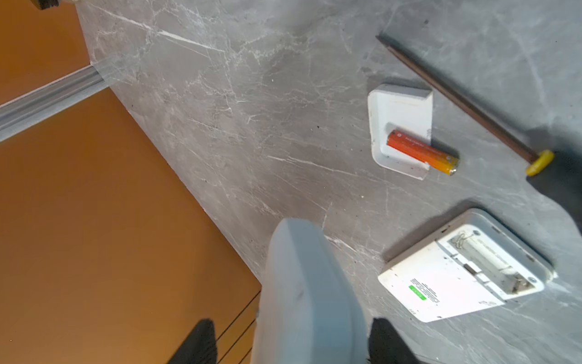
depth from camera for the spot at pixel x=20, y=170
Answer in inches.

24.7 in

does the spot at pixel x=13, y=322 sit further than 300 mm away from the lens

yes

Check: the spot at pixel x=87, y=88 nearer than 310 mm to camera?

no

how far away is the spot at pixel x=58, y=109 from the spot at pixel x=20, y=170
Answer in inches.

5.4 in

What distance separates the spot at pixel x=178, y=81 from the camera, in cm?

40.7 cm

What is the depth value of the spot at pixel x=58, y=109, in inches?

26.3 in

